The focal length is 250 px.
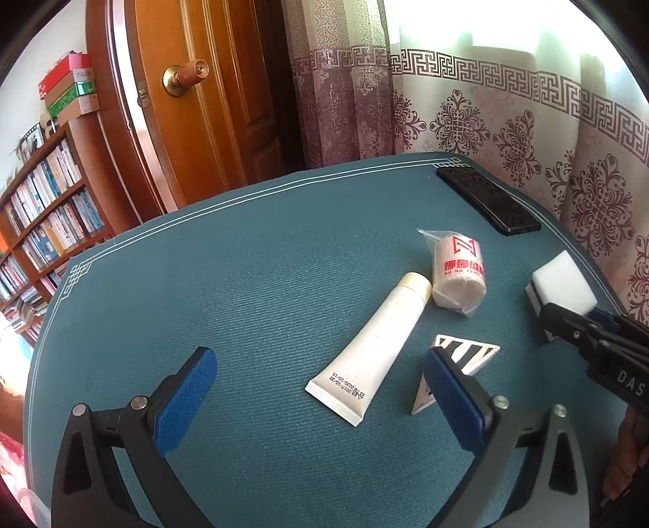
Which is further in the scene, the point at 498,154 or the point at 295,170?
the point at 295,170

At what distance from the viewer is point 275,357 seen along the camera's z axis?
0.16m

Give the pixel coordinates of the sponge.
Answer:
[562, 286]

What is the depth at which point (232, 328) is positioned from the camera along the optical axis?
177mm

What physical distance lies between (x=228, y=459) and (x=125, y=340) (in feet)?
0.50

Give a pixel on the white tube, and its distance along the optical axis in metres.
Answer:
[377,341], 0.135 metres

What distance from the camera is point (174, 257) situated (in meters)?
0.25

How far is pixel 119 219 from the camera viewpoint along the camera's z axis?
796 millimetres

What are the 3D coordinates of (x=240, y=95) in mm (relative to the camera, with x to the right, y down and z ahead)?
(-210, -479, 504)

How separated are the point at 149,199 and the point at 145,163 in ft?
0.57

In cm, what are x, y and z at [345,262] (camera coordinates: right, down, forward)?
(2.2, -1.3, 21.1)

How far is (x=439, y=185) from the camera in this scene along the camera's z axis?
297 mm

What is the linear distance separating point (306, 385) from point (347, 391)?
2.9 centimetres

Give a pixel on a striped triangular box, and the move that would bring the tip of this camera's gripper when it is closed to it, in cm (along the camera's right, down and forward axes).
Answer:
[467, 358], offset (7.8, 0.7, -2.1)

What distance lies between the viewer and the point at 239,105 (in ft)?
1.69

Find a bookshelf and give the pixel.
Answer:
(45, 228)

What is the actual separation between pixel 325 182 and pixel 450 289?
242 mm

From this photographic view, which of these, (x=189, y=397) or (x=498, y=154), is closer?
(x=189, y=397)

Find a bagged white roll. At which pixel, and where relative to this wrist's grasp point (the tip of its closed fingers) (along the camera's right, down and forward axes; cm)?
(458,272), offset (8.5, -3.8, 0.4)

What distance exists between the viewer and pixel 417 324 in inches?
6.29

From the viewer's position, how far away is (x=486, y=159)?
346mm
